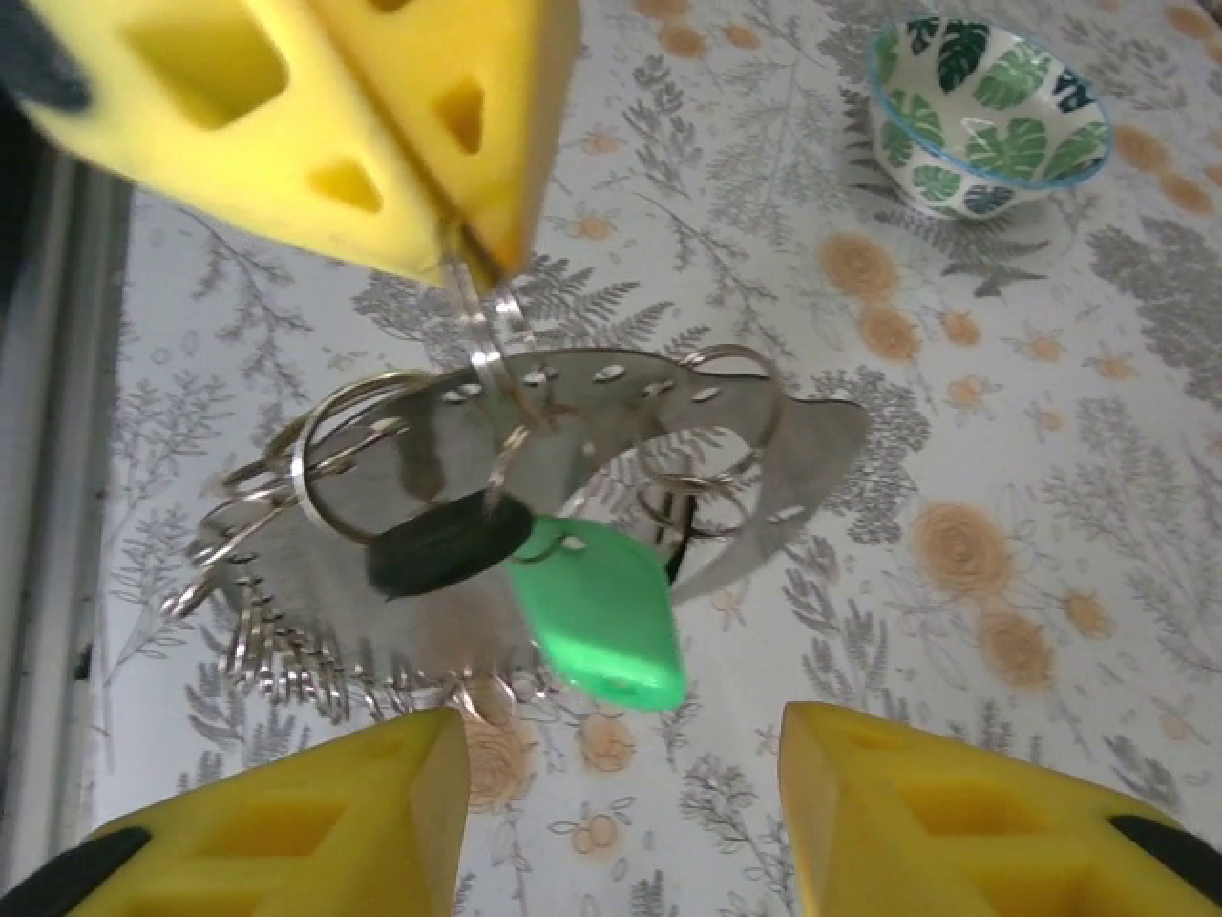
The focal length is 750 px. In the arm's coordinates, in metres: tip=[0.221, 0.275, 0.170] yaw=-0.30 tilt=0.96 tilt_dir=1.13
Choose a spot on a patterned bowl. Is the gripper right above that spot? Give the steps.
Patterned bowl: at (986, 125)
Spot straight below the gripper: (526, 819)
Gap right in the picture ≈ 0.232 m
Gap up in the picture ≈ 0.336 m
Picture right, in the arm's axes = (cos(yaw), sin(yaw)) = (cos(-0.30), sin(-0.30)) = (0.955, -0.296)
Picture up, in the arm's axes = (-sin(yaw), cos(yaw)) = (0.296, 0.955)
Move = gap right × picture right + gap up × picture up = 0.232 × (0.955, -0.296) + 0.336 × (0.296, 0.955) = (0.321, 0.252) m
Target = tip + move = (0.221, 0.275) + (0.321, 0.252) = (0.542, 0.527) m
Length of the move = √(0.321² + 0.252²) = 0.408 m
Lined up (within 0.02 m)? 0.408 ≥ 0.02, so no
